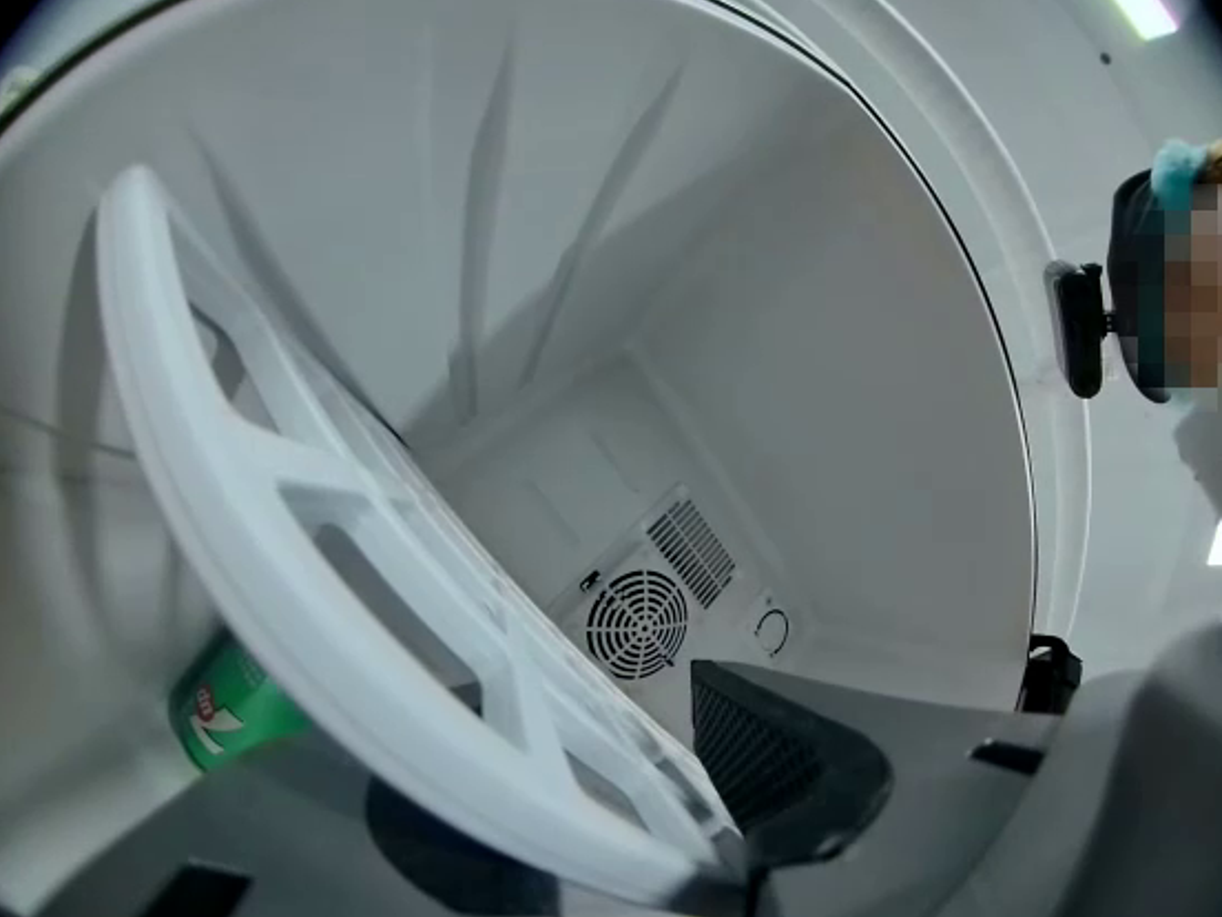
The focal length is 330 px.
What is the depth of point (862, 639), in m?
0.252
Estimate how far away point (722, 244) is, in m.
0.142
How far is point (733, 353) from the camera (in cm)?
18.4
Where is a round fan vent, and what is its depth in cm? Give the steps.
Location: (640, 614)
Edges: (613, 672), (662, 575)
Apparent size = √((662 - 613)² + (672 - 575)²) = 109 px
Real size ≈ 7.7 cm
Depth = focal length · real size / apparent size = 330 · 7.7 / 109 = 23.3 cm
